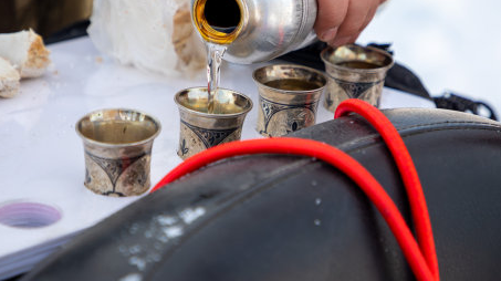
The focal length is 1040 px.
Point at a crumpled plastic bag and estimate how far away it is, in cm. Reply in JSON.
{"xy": [146, 8], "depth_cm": 70.6}
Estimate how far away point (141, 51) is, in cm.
71.1
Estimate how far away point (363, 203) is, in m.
0.415
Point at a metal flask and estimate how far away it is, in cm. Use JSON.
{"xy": [254, 3], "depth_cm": 55.7}
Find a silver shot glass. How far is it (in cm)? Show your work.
Location: (117, 151)
Edge pixels: (117, 108), (117, 196)
Apparent span = 196 - 108 = 88 px
Real span ~ 4.6 cm
Depth = focal length * real span / apparent span = 1040 * 4.6 / 88 = 54.4 cm
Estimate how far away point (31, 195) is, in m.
0.541
